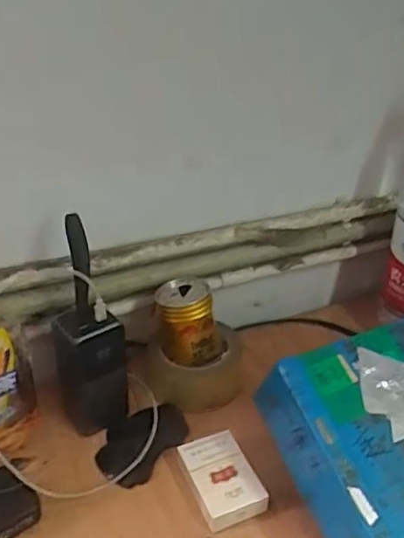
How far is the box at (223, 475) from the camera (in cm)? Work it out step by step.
Endpoints: (206, 435), (243, 521)
Real size ≈ 9.0 cm
Size in pixels = √((243 - 206)² + (521 - 435)²) = 94 px
Focal length ≈ 630 px
Distance from the camera = focal length · real size / size in pixels = 630 · 9.0 / 94 = 60.3 cm
